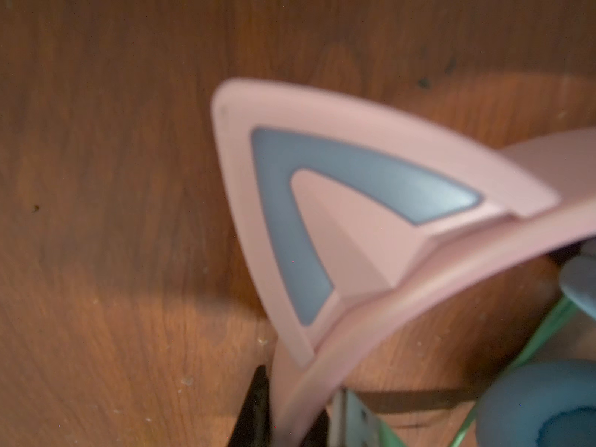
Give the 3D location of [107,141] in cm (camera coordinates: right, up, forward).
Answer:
(-5.9, 2.4, 7.5)

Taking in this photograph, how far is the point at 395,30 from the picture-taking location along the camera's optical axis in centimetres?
7.4

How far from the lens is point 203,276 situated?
98mm

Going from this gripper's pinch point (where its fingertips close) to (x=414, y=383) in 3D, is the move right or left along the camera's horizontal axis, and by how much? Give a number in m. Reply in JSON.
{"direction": "right", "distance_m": 0.070}

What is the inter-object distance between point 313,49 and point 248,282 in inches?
3.08

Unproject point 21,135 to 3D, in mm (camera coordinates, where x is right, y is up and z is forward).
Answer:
(-83, 25, 71)

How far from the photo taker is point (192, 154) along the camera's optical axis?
8.0 cm

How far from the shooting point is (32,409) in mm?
117

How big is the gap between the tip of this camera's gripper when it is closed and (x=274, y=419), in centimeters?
2.6

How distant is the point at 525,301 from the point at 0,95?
0.209 m

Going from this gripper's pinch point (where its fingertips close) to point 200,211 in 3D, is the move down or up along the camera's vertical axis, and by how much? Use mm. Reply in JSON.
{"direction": "up", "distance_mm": 57}

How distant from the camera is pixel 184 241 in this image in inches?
3.57

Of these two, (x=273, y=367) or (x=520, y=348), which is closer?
(x=273, y=367)

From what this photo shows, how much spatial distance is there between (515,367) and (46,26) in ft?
0.714

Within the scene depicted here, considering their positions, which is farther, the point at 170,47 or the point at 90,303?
the point at 90,303

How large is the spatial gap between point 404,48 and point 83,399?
0.195 m

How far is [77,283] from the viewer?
93mm

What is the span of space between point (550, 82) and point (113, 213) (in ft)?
0.485

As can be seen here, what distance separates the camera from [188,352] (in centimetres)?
11.3

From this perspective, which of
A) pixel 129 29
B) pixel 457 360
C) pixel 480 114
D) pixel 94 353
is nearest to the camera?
pixel 129 29

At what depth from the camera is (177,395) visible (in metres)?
0.124

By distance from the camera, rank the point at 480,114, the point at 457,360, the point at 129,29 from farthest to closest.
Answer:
1. the point at 457,360
2. the point at 480,114
3. the point at 129,29

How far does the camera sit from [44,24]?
63 mm

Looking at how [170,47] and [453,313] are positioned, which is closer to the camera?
[170,47]

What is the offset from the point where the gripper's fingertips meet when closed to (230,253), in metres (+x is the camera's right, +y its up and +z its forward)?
(-0.020, 0.042, 0.003)

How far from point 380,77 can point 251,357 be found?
11.8 centimetres

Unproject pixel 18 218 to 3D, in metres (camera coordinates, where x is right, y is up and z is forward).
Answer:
(-0.096, 0.002, 0.080)
